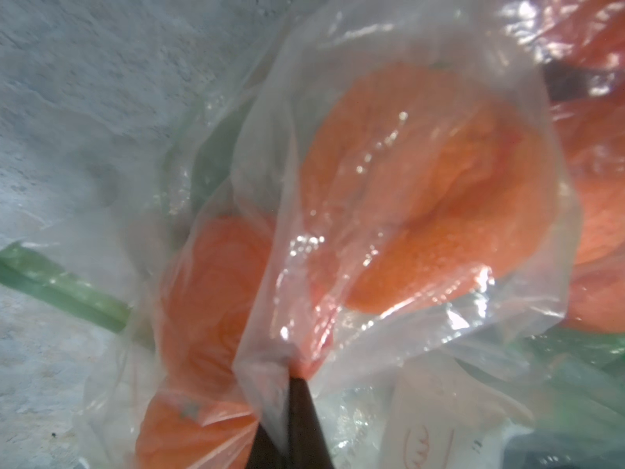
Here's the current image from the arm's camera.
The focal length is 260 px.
Estimate how far from the lens the point at (168, 102) is. 10.0cm
Seen from the camera, which is farther off, the point at (93, 445) or the point at (190, 100)? the point at (93, 445)
Which is farther away in this picture, the point at (102, 320) or the point at (158, 95)? the point at (102, 320)
Can you tell how far the point at (100, 154) is from the camera? 9.9cm
